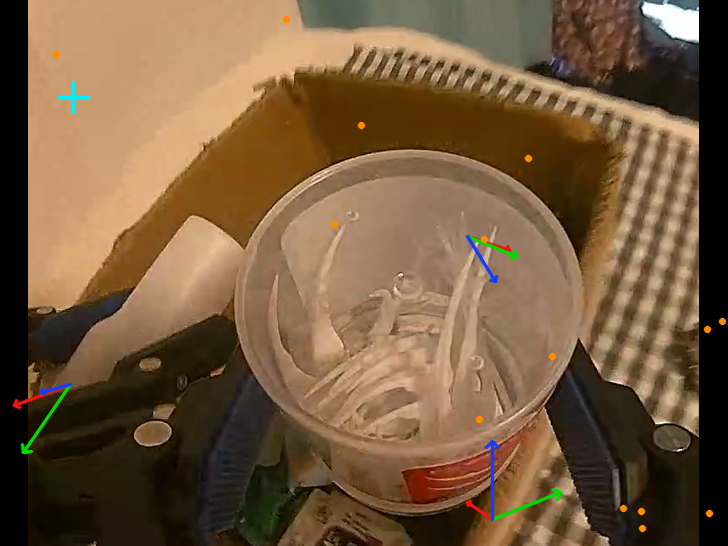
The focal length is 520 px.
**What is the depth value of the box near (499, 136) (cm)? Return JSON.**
{"value_cm": 27.1}

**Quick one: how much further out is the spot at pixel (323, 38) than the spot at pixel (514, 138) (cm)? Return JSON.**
{"value_cm": 33.3}

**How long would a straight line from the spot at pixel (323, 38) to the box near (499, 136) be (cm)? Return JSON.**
{"value_cm": 41.1}

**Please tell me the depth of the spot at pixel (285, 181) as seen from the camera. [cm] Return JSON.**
{"value_cm": 35.3}

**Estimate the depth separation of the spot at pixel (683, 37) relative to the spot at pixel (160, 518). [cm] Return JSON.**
{"value_cm": 135.3}

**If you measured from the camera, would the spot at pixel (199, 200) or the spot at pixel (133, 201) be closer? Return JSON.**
{"value": "spot at pixel (199, 200)"}

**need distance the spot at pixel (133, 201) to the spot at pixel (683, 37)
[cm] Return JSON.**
{"value_cm": 176.6}

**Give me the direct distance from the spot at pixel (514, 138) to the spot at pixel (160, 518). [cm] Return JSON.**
{"value_cm": 25.5}

